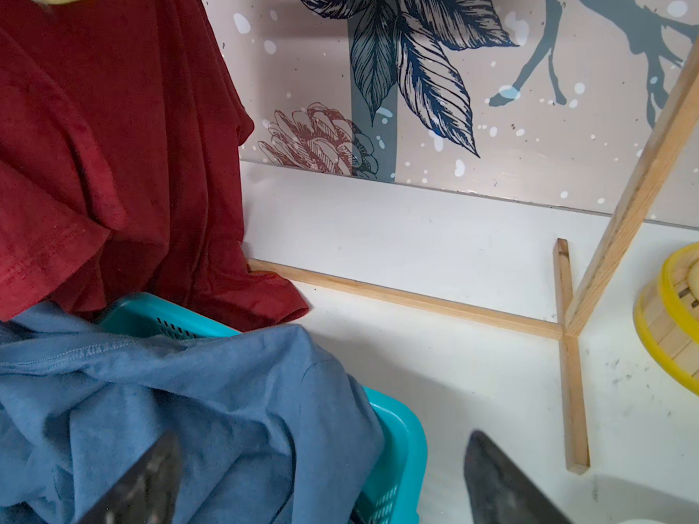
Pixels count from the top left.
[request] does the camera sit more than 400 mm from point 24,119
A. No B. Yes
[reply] A
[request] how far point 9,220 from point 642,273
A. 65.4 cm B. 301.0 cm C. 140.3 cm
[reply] A
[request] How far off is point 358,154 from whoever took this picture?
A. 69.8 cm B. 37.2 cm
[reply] A
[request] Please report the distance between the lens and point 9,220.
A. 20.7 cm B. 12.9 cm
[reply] A
